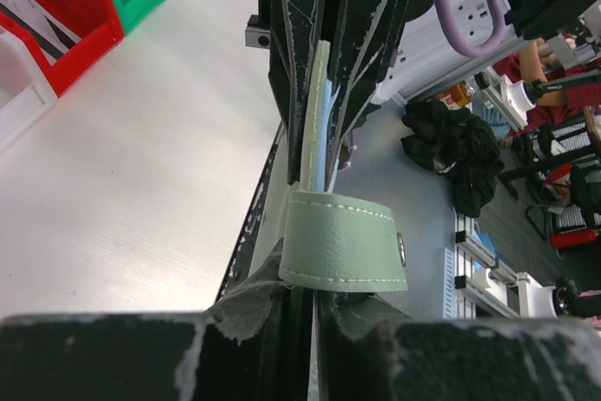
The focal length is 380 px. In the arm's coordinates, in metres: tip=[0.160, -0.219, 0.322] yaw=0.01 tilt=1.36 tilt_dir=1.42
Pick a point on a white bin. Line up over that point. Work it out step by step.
White bin: at (1, 100)
Spot straight below the gripper: (116, 313)
Gap right in the image ≈ -0.144 m
Gap up in the image ≈ 0.191 m
Image right, in the arm's axes = (cos(yaw), sin(yaw)) = (cos(0.01), sin(0.01)) = (1.000, 0.010)
Image up, in the arm's axes = (-sin(yaw), cos(yaw)) = (-0.010, 1.000)
Move = gap right * image right + gap up * image up = -0.144 * (1.000, 0.010) + 0.191 * (-0.010, 1.000) = (-0.146, 0.190) m
Goal = tip + move = (0.160, -0.219) + (-0.146, 0.190) = (0.014, -0.029) m
Distance to move = sqrt((-0.146)^2 + 0.190^2) = 0.240 m
Lined up to begin with (within 0.02 m)? 0.240 >= 0.02, so no
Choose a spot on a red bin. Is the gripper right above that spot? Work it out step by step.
Red bin: at (77, 3)
Spot straight below the gripper: (116, 313)
Gap right in the image ≈ -0.111 m
Gap up in the image ≈ 0.323 m
Image right, in the arm's axes = (cos(yaw), sin(yaw)) = (cos(0.01), sin(0.01)) = (1.000, 0.010)
Image up, in the arm's axes = (-sin(yaw), cos(yaw)) = (-0.010, 1.000)
Move = gap right * image right + gap up * image up = -0.111 * (1.000, 0.010) + 0.323 * (-0.010, 1.000) = (-0.114, 0.322) m
Goal = tip + move = (0.160, -0.219) + (-0.114, 0.322) = (0.046, 0.103) m
Distance to move = sqrt((-0.114)^2 + 0.322^2) = 0.342 m
Lined up (within 0.02 m)? 0.342 >= 0.02, so no
